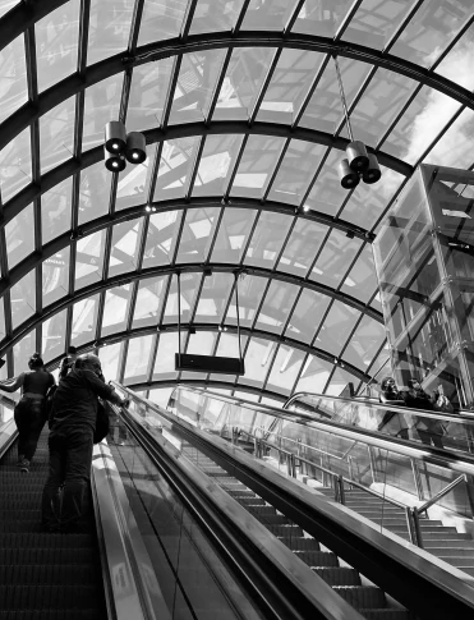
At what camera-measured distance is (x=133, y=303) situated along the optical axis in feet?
91.2

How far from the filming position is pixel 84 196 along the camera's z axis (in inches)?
883

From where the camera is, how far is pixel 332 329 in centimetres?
3029

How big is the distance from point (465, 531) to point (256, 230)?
22.1 metres

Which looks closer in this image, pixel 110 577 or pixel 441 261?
pixel 110 577

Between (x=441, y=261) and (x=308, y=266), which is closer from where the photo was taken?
(x=441, y=261)

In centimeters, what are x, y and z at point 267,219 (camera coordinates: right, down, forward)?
(116, -337, 2615)

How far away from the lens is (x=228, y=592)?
2.44 meters

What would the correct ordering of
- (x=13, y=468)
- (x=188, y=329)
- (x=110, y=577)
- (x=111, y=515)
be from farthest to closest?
1. (x=188, y=329)
2. (x=13, y=468)
3. (x=111, y=515)
4. (x=110, y=577)

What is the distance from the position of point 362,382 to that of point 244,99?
14910 mm

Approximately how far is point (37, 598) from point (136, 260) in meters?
22.0

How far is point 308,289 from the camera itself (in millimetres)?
28794

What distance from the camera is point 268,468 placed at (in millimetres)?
4270

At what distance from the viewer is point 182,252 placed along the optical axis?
87.7ft

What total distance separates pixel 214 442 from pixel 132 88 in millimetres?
15949

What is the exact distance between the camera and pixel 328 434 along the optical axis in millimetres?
7951

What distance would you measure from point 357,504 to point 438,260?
11.5 m

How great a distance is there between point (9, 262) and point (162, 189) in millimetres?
5431

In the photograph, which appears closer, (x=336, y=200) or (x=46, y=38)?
(x=46, y=38)

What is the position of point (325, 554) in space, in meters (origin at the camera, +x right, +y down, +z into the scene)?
(0.72, 2.01, 5.57)

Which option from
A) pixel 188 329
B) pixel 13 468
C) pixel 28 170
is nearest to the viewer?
pixel 13 468

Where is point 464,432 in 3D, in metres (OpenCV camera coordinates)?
(2.85, 1.53, 8.47)

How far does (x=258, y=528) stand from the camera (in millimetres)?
2683
